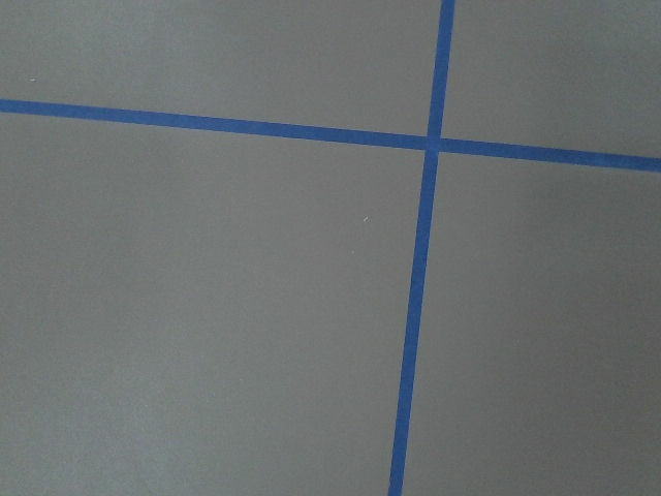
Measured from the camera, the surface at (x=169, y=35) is 0.361 metres away.
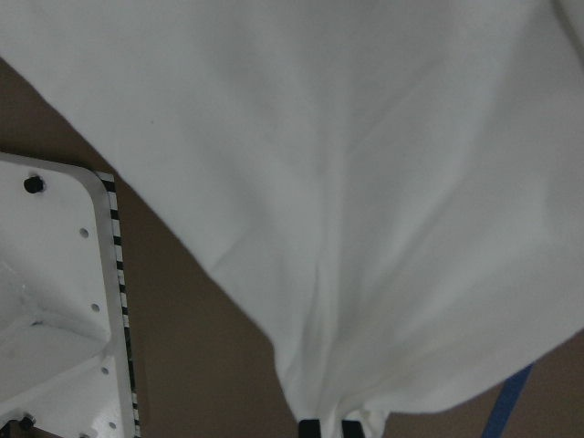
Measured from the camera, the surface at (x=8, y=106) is 0.262 metres away.
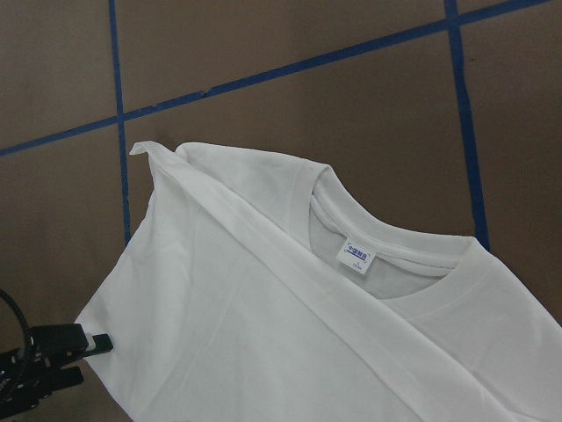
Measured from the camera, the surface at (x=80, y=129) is 0.536 metres away.
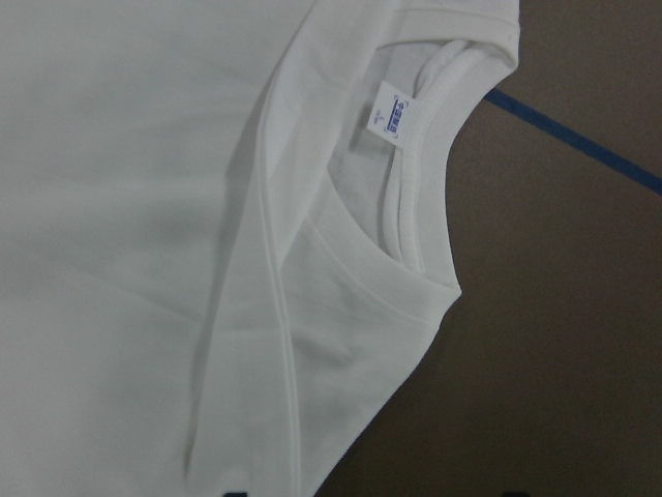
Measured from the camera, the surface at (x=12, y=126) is 0.226 metres away.
